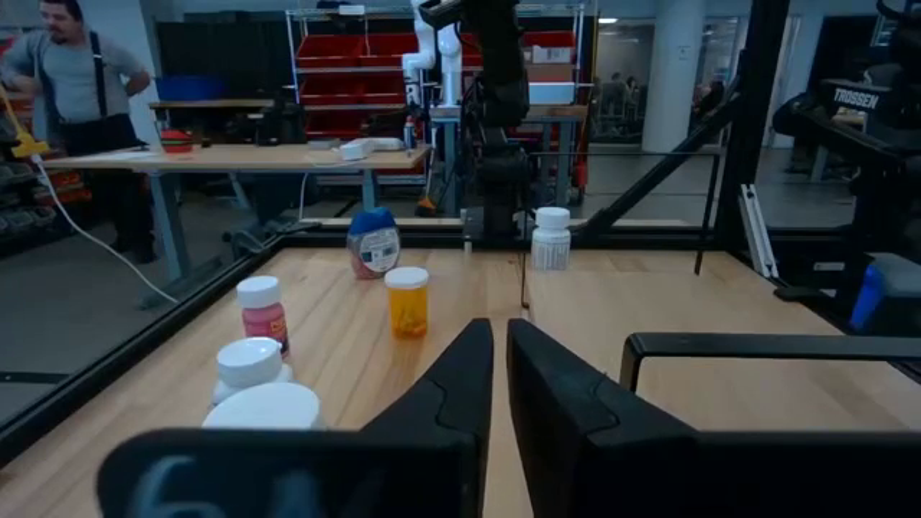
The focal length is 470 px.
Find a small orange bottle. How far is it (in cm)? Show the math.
Position in the image: (407, 301)
Endpoints: (406, 266), (406, 337)
Apparent size = 337 - 266 = 71 px
Physical size ≈ 7.5 cm
Depth = focal length · physical size / apparent size = 470 · 7.5 / 71 = 49.6 cm
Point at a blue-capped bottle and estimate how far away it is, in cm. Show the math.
Position in the image: (373, 241)
Endpoints: (365, 210), (382, 277)
Apparent size = √((382 - 365)² + (277 - 210)²) = 69 px
Physical size ≈ 9.6 cm
Depth = focal length · physical size / apparent size = 470 · 9.6 / 69 = 65.4 cm
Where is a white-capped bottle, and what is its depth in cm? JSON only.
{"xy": [251, 364], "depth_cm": 30.0}
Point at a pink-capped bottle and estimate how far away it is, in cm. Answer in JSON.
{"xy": [259, 308], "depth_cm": 43.4}
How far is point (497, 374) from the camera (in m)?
0.430
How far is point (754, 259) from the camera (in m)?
0.680
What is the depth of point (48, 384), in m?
1.917
